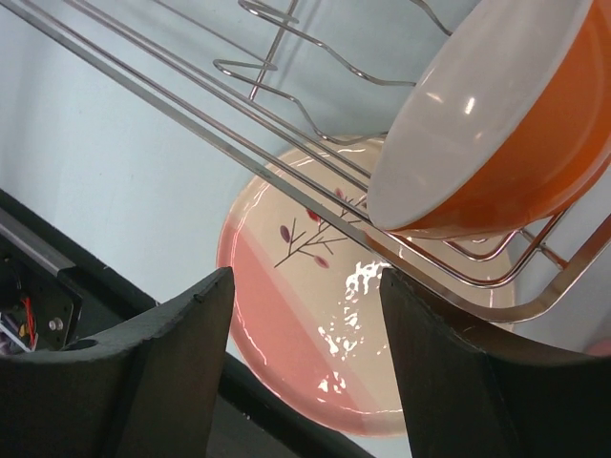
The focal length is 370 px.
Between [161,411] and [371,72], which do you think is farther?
[371,72]

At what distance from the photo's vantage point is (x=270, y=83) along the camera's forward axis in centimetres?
26.6

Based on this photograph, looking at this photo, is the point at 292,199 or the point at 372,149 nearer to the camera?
the point at 372,149

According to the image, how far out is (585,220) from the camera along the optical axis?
0.203 metres

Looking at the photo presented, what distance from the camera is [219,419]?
0.328 meters

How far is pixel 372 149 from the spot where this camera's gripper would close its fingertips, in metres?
0.123

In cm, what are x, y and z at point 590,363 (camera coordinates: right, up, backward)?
(3.2, -1.5, -4.2)

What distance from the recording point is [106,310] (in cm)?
37.1

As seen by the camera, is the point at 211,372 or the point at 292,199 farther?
the point at 292,199

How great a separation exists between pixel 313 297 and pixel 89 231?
0.801ft

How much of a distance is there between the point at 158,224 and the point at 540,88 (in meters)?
0.310

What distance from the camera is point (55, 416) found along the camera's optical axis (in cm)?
5.0

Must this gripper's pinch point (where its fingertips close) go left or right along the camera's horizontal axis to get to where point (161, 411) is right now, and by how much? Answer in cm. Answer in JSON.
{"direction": "left", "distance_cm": 2.9}

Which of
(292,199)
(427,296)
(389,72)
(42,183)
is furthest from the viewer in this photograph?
(42,183)

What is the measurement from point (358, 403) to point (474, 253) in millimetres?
136

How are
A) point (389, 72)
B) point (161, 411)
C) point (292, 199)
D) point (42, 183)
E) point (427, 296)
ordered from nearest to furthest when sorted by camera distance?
point (161, 411), point (427, 296), point (389, 72), point (292, 199), point (42, 183)

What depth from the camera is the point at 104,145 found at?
0.341m

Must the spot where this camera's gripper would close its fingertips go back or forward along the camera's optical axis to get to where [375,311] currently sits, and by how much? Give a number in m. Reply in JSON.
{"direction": "forward", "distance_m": 0.108}

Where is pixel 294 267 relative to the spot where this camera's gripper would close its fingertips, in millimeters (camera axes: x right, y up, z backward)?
(-10, -10, -126)

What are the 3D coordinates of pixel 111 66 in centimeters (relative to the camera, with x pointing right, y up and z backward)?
(-17.4, 14.5, -32.4)

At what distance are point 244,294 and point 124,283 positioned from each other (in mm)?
147

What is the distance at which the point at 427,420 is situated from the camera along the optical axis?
0.090 metres

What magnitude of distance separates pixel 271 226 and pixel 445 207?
189mm

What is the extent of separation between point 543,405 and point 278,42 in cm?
26.6

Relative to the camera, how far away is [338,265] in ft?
0.862

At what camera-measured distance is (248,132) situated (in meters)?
0.279

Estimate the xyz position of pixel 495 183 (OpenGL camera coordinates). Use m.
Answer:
(0.046, 0.012, -0.092)
